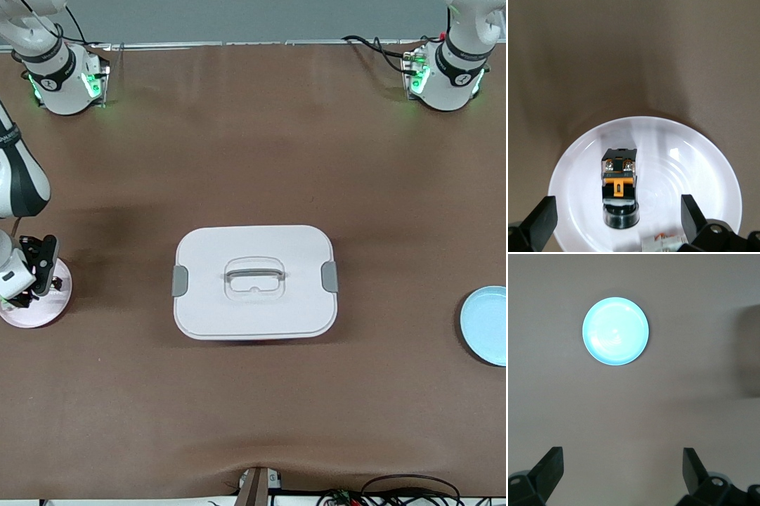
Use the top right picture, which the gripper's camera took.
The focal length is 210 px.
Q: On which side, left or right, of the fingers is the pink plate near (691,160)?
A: For the pink plate near (691,160), it's right.
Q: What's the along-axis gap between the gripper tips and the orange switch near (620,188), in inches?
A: Estimated 0.6 in.
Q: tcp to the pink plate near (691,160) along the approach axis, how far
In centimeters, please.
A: Something like 3.8 cm.
